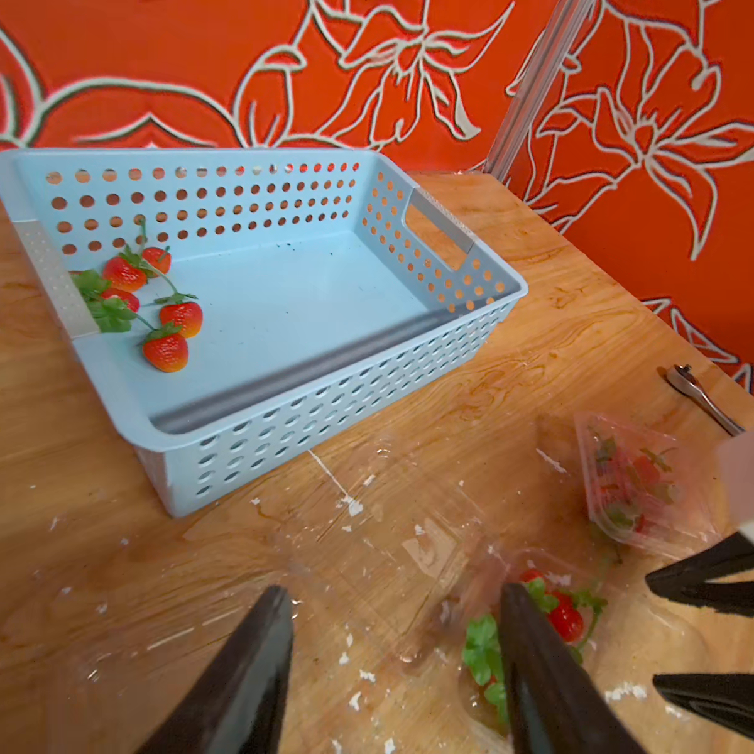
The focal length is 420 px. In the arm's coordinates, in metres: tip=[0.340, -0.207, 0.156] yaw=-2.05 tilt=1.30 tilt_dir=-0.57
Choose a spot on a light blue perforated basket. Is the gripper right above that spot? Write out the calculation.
Light blue perforated basket: at (340, 315)
Where the gripper would land: (296, 720)
Gap right in the image ~ -0.008 m, after correcting for the viewing angle (in raw pixels, the point is right of the landing spot)
Gap up in the image ~ 0.255 m
Image right, in the arm's axes = (cos(yaw), sin(yaw)) = (cos(-2.05), sin(-2.05)) = (-0.461, -0.887)
Image up, in the arm's axes = (-sin(yaw), cos(yaw)) = (0.887, -0.461)
Move = gap right * image right + gap up * image up = -0.008 * (-0.461, -0.887) + 0.255 * (0.887, -0.461) = (0.230, -0.110) m
Goal = tip + move = (0.340, -0.207) + (0.230, -0.110) = (0.570, -0.317) m
Length of the move = sqrt(0.230**2 + (-0.110)**2) = 0.255 m
Lined up (within 0.02 m)? 0.255 >= 0.02, so no
